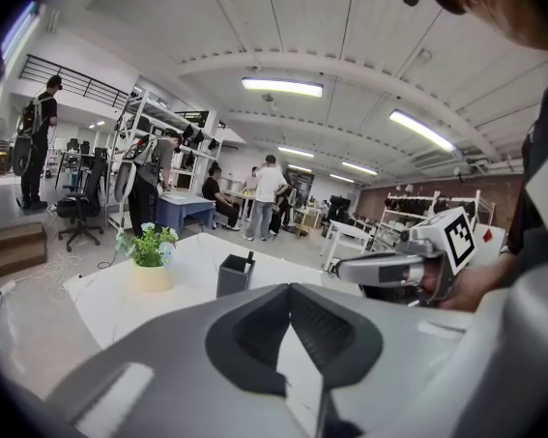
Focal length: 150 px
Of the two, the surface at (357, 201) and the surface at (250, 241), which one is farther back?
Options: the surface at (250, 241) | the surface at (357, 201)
the surface at (357, 201)
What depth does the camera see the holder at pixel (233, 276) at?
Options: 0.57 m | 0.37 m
0.37 m
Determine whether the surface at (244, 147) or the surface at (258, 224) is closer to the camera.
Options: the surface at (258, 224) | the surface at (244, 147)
the surface at (258, 224)
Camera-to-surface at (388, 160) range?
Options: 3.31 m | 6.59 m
3.31 m
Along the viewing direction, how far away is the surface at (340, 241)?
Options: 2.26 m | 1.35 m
2.26 m
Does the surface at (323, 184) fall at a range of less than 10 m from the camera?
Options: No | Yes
Yes
